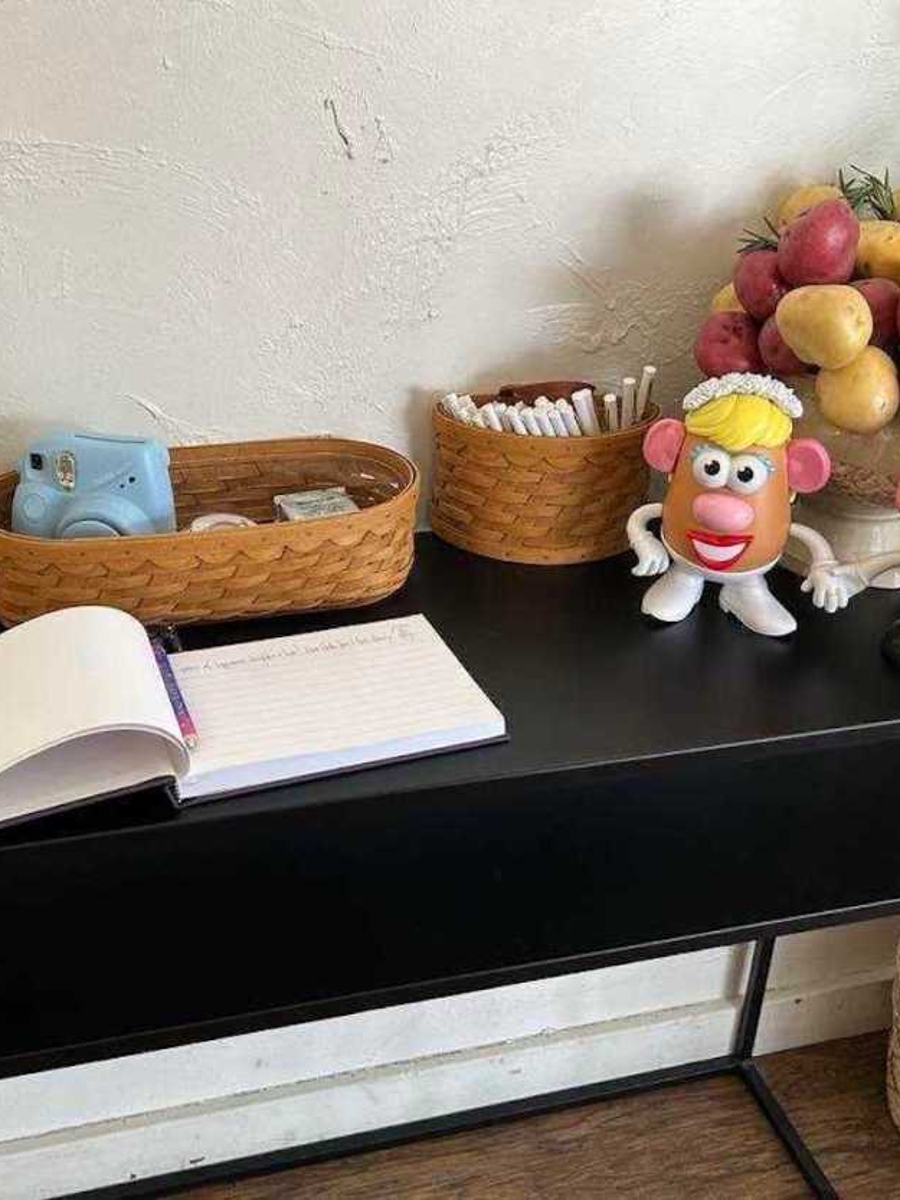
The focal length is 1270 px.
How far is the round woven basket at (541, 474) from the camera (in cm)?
109.6
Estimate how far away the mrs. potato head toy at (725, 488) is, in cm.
97.4
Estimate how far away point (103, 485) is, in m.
0.94
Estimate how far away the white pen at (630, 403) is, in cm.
111.7
